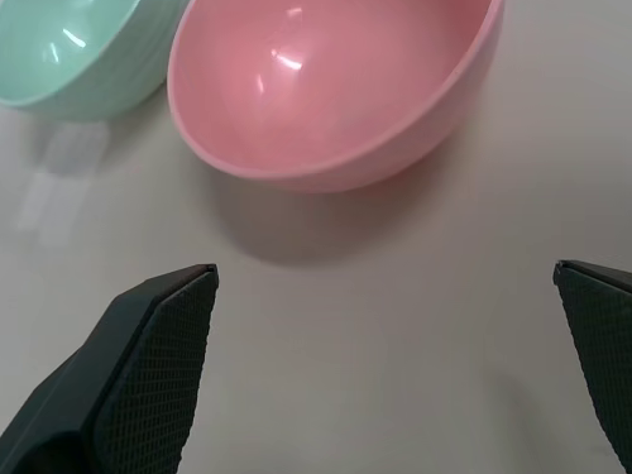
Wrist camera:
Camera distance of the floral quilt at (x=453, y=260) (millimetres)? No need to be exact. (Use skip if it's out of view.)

skip

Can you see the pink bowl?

Yep.

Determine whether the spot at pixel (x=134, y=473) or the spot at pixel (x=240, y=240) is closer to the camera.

spot at pixel (x=134, y=473)

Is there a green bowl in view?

Yep.

